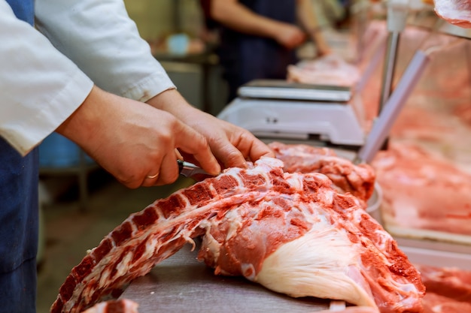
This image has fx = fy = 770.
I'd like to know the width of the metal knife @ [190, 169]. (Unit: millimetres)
22 mm
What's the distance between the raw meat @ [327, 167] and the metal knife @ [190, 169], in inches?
10.6 in
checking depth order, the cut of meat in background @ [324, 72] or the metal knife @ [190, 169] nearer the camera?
the metal knife
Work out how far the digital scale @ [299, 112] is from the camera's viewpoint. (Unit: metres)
1.735 m
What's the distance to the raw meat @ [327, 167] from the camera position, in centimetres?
135.1 cm
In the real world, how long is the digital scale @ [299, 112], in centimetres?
30.0 cm
